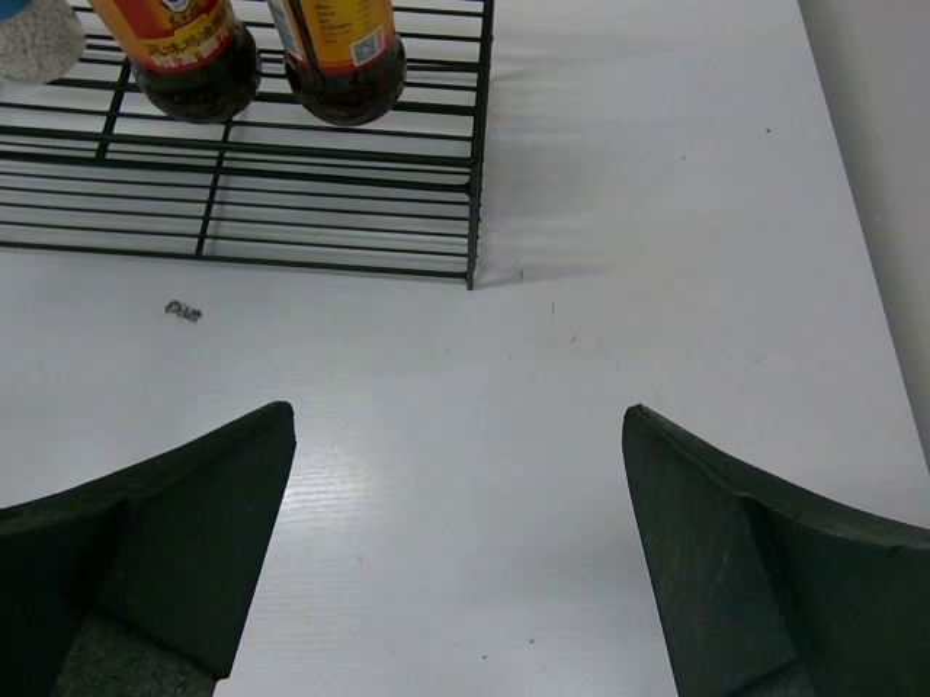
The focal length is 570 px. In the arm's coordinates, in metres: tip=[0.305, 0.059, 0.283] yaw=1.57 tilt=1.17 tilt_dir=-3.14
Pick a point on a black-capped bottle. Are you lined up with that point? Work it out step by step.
Black-capped bottle: pixel (343, 47)
Spot straight below the gripper: (472, 484)
Offset right in the picture ~ -0.059 m
Offset up in the picture ~ 0.186 m
Picture right, in the arm's axes = (cos(yaw), sin(yaw)) = (cos(1.57), sin(1.57)) = (0.001, 1.000)
Picture up, in the arm's axes = (-sin(yaw), cos(yaw)) = (-1.000, 0.001)
Move = offset right * picture right + offset up * picture up = -0.059 * (0.001, 1.000) + 0.186 * (-1.000, 0.001) = (-0.186, -0.059) m
Target = tip + move = (0.305, 0.059) + (-0.186, -0.059) = (0.119, 0.000) m
Length of the move = sqrt((-0.186)**2 + (-0.059)**2) = 0.195 m
Lined up (within 0.02 m)? 0.195 >= 0.02, so no
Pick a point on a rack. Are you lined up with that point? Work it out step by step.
Rack: pixel (276, 188)
Spot straight below the gripper: (472, 484)
Offset right in the picture ~ -0.162 m
Offset up in the picture ~ 0.233 m
Picture right, in the arm's axes = (cos(yaw), sin(yaw)) = (cos(1.57), sin(1.57)) = (0.001, 1.000)
Picture up, in the arm's axes = (-sin(yaw), cos(yaw)) = (-1.000, 0.001)
Move = offset right * picture right + offset up * picture up = -0.162 * (0.001, 1.000) + 0.233 * (-1.000, 0.001) = (-0.233, -0.162) m
Target = tip + move = (0.305, 0.059) + (-0.233, -0.162) = (0.072, -0.103) m
Length of the move = sqrt((-0.233)**2 + (-0.162)**2) = 0.284 m
Lined up (within 0.02 m)? 0.284 >= 0.02, so no
